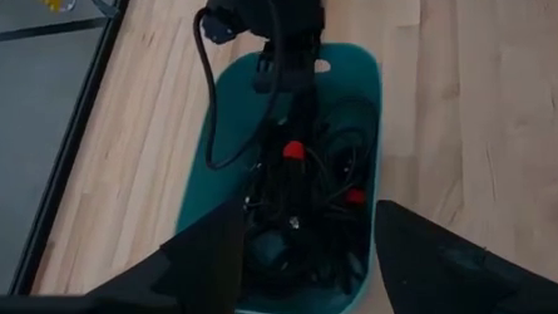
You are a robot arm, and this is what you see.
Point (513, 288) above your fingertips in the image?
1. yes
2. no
2
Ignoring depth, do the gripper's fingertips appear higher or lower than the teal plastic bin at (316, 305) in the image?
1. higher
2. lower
1
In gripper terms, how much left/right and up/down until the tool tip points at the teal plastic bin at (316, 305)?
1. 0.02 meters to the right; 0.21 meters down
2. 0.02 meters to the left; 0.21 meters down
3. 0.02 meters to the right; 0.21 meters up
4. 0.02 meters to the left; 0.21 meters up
1
